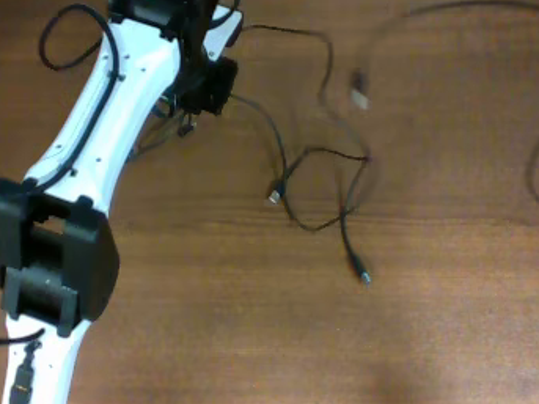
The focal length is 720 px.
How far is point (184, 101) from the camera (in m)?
0.80
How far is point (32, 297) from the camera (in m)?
0.58
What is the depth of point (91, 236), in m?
0.52
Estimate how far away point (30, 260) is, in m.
0.58
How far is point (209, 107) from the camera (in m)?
0.79
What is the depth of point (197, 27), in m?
0.63
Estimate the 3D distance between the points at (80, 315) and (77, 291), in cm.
2.6
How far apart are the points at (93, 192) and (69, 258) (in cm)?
5.3
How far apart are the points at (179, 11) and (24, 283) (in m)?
0.26
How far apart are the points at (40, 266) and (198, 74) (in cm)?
28.3
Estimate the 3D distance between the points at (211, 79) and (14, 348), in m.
0.36
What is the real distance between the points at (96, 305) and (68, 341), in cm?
4.2
